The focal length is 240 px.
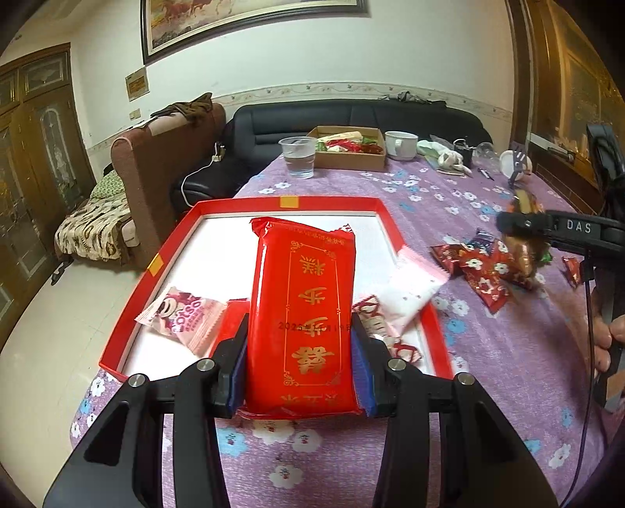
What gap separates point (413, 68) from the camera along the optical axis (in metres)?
1.176

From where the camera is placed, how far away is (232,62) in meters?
1.354

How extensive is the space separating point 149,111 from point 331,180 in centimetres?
229.8

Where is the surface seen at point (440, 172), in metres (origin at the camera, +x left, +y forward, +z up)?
(-0.331, 0.474, 0.197)

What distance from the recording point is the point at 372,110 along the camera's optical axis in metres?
1.298

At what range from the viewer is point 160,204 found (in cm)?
115.6

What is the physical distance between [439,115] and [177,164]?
168.1 cm

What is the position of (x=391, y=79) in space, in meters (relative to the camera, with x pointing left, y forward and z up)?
(-0.649, 1.280, 1.260)

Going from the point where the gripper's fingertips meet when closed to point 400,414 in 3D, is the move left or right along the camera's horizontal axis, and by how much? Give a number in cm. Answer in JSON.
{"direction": "right", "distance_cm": 2.9}

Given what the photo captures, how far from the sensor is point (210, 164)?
1.353m

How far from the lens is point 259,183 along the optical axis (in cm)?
43.6

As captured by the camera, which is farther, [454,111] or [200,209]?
[454,111]

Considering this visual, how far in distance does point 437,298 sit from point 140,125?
1403mm

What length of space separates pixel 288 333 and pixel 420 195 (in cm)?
37.9

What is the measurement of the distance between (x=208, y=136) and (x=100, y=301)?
4.525ft

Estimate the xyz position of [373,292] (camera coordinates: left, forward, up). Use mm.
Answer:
(-69, 220, -35)

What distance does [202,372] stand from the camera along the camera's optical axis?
0.228ft

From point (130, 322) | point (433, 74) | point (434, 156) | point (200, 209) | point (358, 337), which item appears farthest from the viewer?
point (433, 74)

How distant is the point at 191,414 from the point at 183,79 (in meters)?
2.302

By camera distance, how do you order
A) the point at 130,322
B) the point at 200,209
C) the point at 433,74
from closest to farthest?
1. the point at 130,322
2. the point at 200,209
3. the point at 433,74

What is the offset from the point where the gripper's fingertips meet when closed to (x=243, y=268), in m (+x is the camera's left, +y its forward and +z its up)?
(0.060, 0.121, 0.022)

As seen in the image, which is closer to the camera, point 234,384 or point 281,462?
point 234,384

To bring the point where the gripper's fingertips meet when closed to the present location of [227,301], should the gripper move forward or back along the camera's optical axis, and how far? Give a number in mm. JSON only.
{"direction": "forward", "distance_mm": 78}

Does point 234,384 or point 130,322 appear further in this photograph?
point 130,322

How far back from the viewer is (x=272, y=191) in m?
0.404

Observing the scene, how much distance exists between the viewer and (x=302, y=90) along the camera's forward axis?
1.458 m

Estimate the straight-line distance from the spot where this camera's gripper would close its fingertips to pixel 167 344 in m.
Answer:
0.130
